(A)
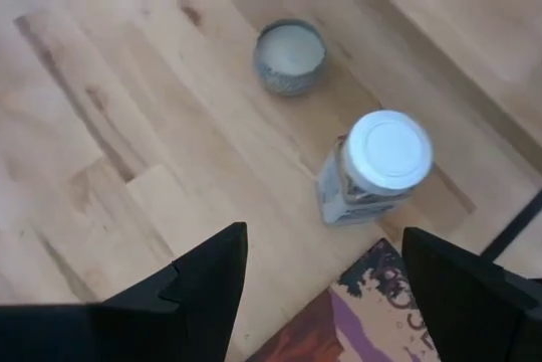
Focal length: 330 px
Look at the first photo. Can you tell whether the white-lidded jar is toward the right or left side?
Right.
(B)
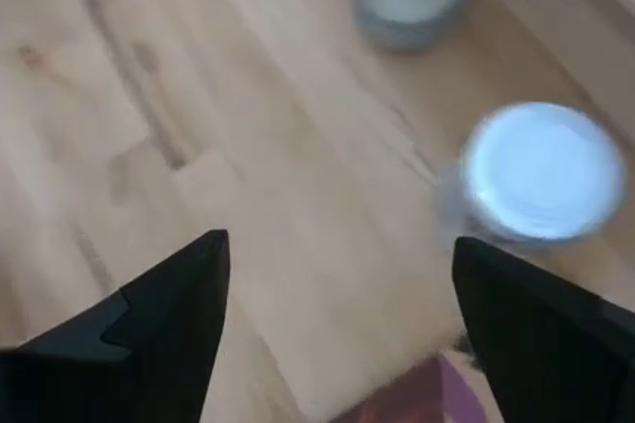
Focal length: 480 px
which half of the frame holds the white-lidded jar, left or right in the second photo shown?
Right.
